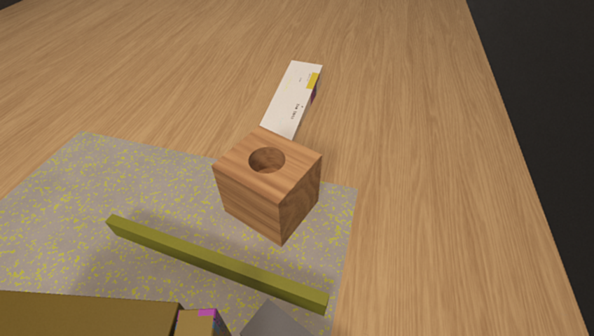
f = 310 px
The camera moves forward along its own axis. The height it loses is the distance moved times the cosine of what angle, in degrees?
About 42°
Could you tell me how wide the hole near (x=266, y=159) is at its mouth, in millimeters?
About 34 mm
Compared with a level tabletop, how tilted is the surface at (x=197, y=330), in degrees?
About 0°
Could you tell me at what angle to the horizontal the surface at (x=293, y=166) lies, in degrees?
About 0°
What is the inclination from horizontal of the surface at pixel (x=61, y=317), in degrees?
About 0°
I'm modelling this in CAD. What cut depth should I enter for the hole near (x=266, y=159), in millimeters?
About 30 mm
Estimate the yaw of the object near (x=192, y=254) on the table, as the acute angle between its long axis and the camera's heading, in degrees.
About 69°
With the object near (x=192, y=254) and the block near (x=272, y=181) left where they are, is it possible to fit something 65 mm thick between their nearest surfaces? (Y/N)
N
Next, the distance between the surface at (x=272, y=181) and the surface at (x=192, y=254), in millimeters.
About 94 mm
